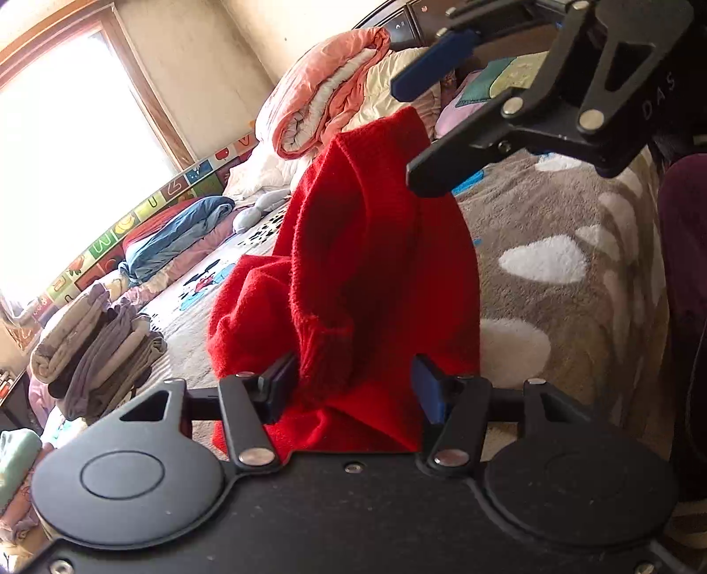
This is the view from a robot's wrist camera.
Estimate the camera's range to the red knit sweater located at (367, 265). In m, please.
approximately 0.143 m

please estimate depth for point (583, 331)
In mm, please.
approximately 191 mm

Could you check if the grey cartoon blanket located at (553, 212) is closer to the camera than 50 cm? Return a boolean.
true

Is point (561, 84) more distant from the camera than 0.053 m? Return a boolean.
true

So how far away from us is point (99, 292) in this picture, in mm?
approximately 508 mm

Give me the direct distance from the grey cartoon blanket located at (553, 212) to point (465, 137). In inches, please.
approximately 10.0 in

